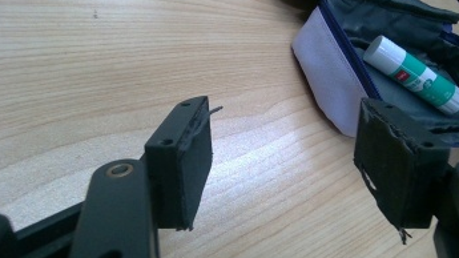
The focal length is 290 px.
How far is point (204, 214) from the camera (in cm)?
13.6
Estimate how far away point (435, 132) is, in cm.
24.2
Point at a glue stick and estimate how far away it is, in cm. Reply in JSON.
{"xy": [386, 56], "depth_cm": 24.4}
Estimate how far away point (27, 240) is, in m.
0.061
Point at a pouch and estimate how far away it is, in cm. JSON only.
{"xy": [362, 11], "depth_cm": 26.3}
